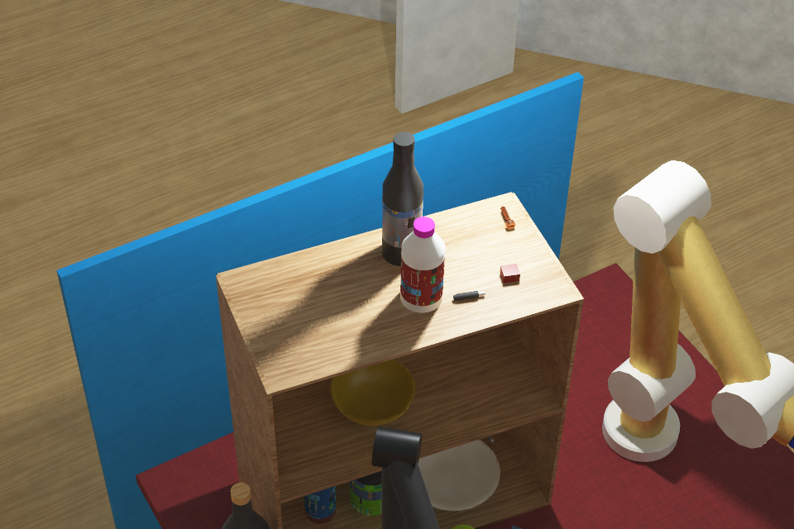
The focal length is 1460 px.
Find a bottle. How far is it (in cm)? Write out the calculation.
Location: (400, 198)
Endpoints: (382, 198), (423, 198)
Size in the image = 423 - 382 = 41 px
Physical size: about 5.9 cm
Distance from the camera = focal length * physical size / size in the image = 1460 * 5.9 / 41 = 210.1 cm
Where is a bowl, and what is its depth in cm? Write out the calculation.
Location: (374, 393)
Endpoints: (336, 407), (415, 383)
Size in the image = sqrt((415 - 336)^2 + (407 - 383)^2) = 83 px
Physical size: about 13.1 cm
Distance from the camera = focal length * physical size / size in the image = 1460 * 13.1 / 83 = 230.4 cm
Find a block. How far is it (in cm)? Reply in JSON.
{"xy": [509, 273], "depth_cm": 217.9}
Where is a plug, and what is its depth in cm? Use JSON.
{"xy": [468, 295], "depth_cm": 215.5}
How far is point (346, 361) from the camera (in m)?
2.078
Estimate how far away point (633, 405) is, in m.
2.536
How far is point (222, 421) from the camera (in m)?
2.951
